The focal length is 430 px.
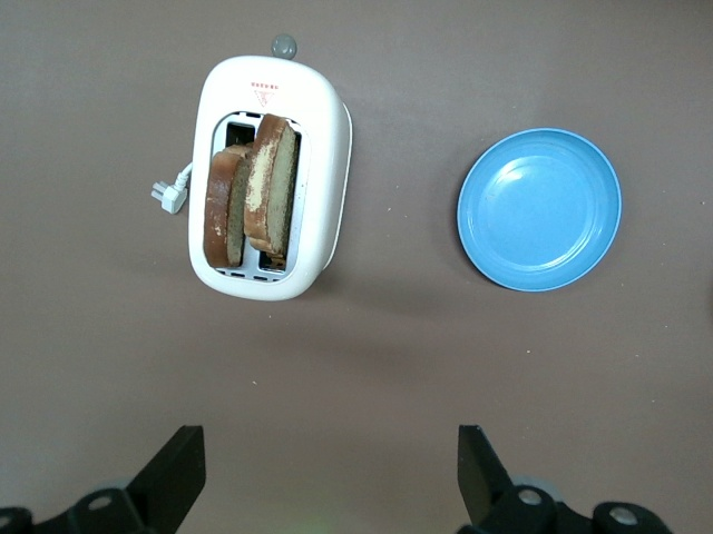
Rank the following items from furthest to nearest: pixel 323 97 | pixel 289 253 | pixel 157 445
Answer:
1. pixel 157 445
2. pixel 289 253
3. pixel 323 97

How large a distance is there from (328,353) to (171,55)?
1.396 feet

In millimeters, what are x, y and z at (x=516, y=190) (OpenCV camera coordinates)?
(193, -100, 532)

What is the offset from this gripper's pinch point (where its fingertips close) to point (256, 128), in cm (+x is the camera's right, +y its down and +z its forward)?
(-8.2, -19.1, 22.1)

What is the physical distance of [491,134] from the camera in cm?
52.8

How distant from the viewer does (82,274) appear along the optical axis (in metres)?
0.581

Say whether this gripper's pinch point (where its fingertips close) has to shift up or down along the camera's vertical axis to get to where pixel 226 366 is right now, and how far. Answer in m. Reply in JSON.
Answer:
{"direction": "down", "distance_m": 0.070}

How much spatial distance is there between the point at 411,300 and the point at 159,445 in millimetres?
428

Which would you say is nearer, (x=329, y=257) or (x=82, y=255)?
(x=329, y=257)

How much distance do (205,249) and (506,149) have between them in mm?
366

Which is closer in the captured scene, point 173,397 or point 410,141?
point 410,141

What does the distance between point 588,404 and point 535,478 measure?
0.445 feet

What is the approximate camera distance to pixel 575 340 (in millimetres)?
578

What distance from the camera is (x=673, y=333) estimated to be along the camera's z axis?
22.51 inches

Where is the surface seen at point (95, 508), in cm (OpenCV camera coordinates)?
(-6.2, 5.6, 10.0)

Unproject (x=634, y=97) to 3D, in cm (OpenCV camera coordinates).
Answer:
(33.0, -21.0, 51.4)

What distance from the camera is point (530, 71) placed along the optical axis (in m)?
0.512

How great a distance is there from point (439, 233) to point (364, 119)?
0.170 m

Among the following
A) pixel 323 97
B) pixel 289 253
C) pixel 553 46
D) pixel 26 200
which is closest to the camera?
pixel 323 97

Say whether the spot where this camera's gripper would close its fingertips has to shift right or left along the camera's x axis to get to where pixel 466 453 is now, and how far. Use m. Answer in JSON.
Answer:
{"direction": "right", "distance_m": 0.044}

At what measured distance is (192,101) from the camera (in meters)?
0.531

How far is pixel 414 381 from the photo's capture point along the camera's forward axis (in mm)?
597

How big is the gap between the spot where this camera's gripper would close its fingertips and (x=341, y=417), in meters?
0.471

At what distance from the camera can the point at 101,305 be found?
59.0 cm

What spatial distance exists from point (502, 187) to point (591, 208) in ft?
0.369

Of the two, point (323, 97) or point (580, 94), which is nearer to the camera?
point (323, 97)

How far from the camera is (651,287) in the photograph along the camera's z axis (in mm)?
560
